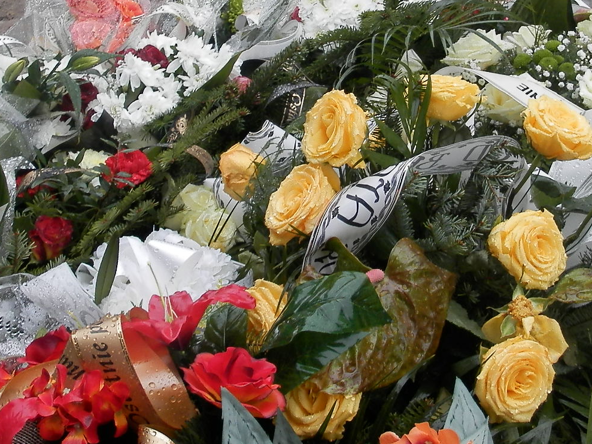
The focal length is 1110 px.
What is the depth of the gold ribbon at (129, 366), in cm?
100.0
